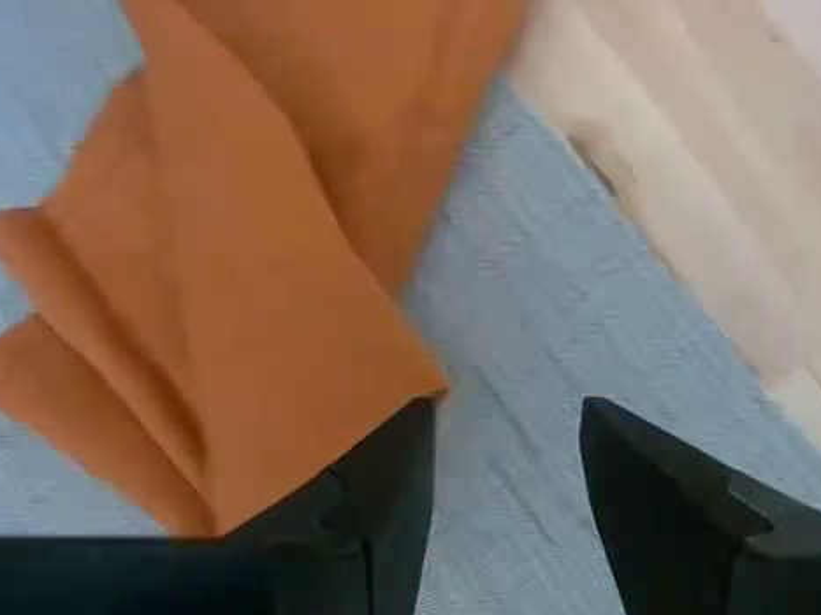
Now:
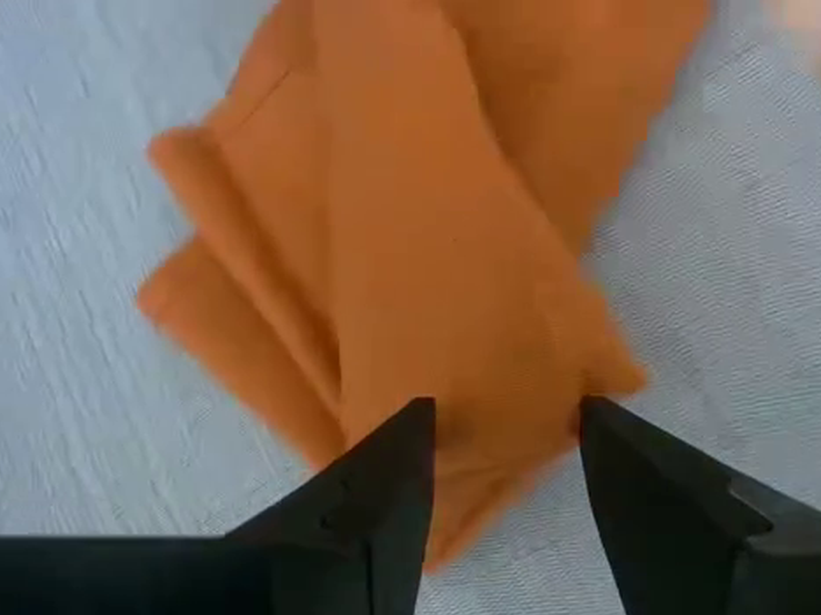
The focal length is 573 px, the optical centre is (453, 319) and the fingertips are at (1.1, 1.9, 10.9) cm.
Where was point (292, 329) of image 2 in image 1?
[149, 405]
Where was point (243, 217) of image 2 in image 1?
[86, 292]
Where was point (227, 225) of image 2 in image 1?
[69, 301]
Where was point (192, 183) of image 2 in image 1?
[28, 261]
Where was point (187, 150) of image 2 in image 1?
[22, 230]
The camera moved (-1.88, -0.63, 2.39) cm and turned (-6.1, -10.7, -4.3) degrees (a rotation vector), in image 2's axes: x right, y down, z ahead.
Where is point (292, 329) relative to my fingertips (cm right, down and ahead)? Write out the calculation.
Match in image 1: (149, 405)
Lens distortion: too large to triangulate
Estimated depth ~ 16.7 cm
Right of the camera = (x - centre x) * depth / focal length = (292 - 453) * 16.7 / 573 = -4.7 cm
Down from the camera = (y - centre y) * depth / focal length = (329 - 319) * 16.7 / 573 = 0.3 cm
From the fingertips = (right, down, depth) - fingertips = (-4.7, 0.3, 16.7) - (1.1, 1.9, 10.9) = (-5.8, -1.6, 5.8) cm
Between the fingers? no
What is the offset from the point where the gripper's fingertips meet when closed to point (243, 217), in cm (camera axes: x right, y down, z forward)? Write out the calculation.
Match in image 1: (86, 292)
Lens distortion: small, but the point shifts too little to triangulate reliably
Estimated depth ~ 17.6 cm
Right of the camera = (x - centre x) * depth / focal length = (243 - 453) * 17.6 / 573 = -6.5 cm
Down from the camera = (y - centre y) * depth / focal length = (217 - 319) * 17.6 / 573 = -3.1 cm
From the fingertips = (right, down, depth) - fingertips = (-6.5, -3.1, 17.6) - (1.1, 1.9, 10.9) = (-7.6, -5.0, 6.7) cm
Between the fingers? no
